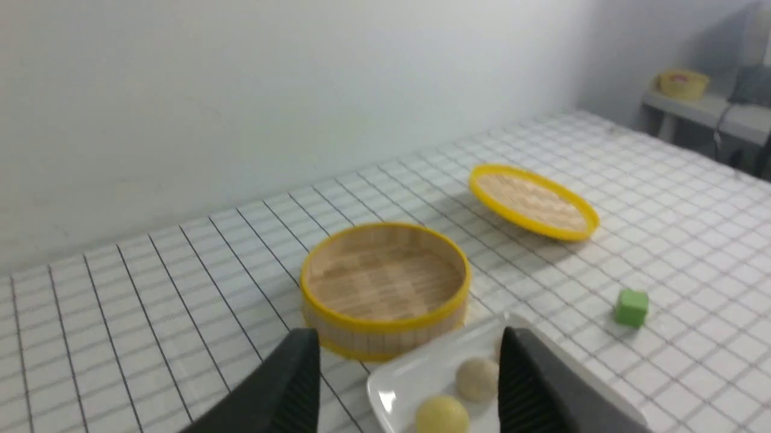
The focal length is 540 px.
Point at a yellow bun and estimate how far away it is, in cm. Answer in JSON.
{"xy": [448, 414], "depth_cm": 55.4}
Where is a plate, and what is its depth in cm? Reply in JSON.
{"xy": [416, 377], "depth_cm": 63.3}
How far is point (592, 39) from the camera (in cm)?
124.4
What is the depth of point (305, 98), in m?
0.936
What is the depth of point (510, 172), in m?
0.986
